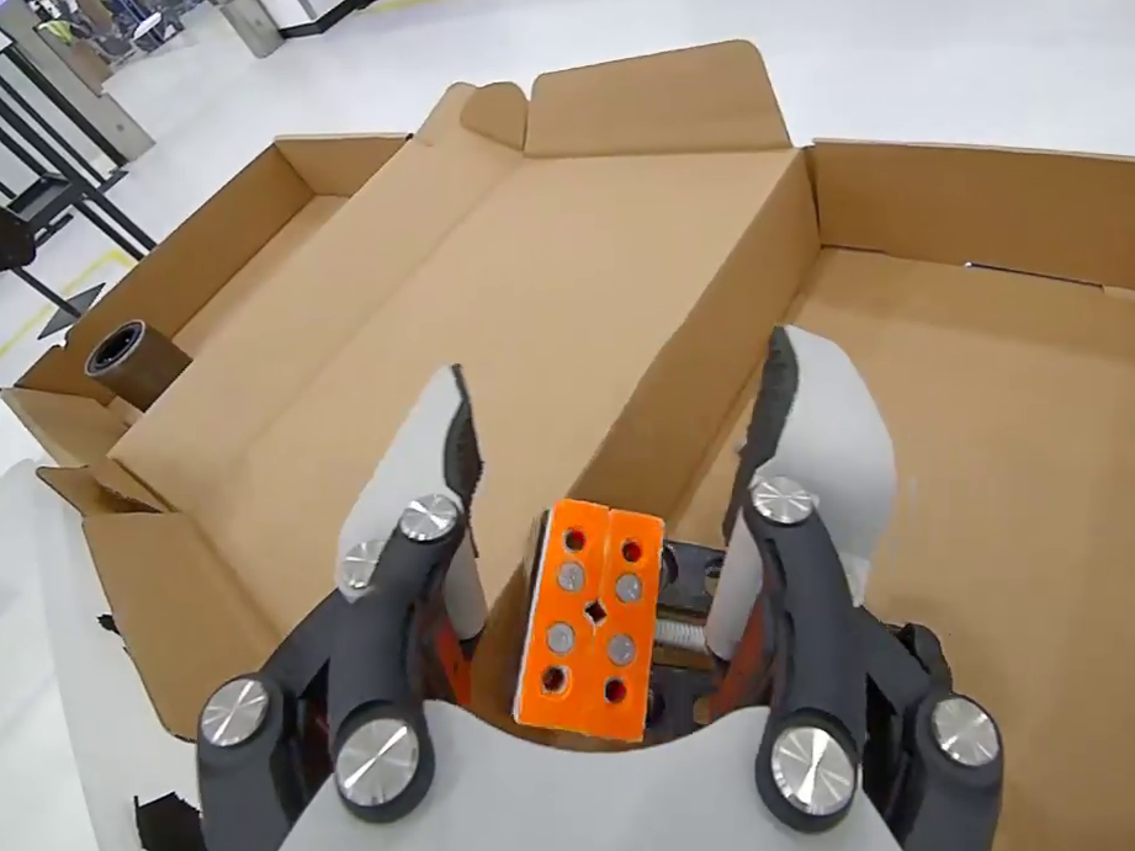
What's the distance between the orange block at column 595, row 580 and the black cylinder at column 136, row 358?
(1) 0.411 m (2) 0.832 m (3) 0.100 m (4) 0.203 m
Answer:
1
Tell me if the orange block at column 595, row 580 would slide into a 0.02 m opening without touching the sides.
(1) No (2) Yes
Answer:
1
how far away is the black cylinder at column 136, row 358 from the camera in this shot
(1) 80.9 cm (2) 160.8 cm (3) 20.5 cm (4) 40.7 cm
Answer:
4
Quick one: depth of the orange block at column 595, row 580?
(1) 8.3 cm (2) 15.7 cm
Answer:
2
